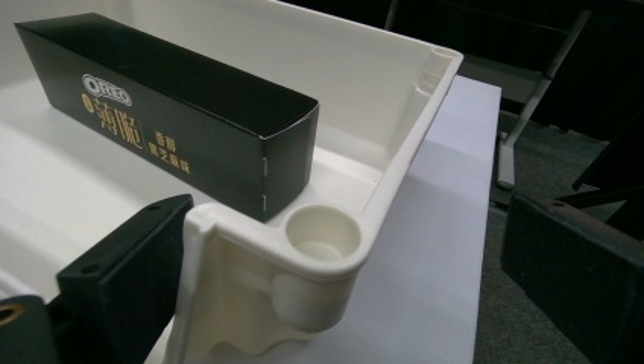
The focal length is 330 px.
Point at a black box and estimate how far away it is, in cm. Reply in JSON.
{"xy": [166, 114], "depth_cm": 16.3}
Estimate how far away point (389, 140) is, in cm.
24.4
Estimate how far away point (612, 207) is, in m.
1.53
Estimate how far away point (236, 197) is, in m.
0.17
